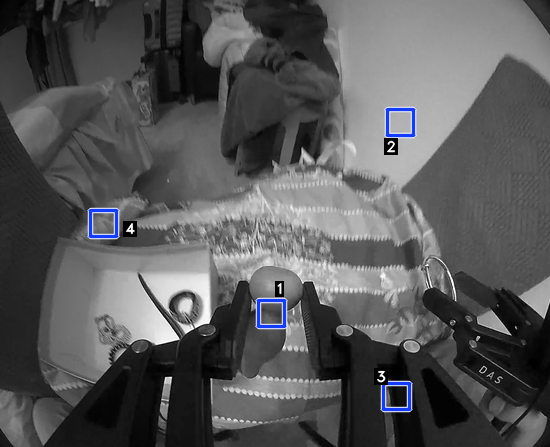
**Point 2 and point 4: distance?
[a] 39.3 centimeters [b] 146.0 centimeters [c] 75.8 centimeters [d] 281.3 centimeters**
[c] 75.8 centimeters

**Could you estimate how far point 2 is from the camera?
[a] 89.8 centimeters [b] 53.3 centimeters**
[b] 53.3 centimeters

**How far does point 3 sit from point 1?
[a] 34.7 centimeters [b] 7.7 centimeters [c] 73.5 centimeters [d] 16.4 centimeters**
[b] 7.7 centimeters

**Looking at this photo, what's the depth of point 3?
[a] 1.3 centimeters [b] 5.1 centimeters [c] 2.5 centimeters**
[b] 5.1 centimeters

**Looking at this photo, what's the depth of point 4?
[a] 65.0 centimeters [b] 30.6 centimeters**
[b] 30.6 centimeters

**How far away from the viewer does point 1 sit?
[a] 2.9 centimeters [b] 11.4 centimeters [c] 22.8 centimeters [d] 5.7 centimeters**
[b] 11.4 centimeters

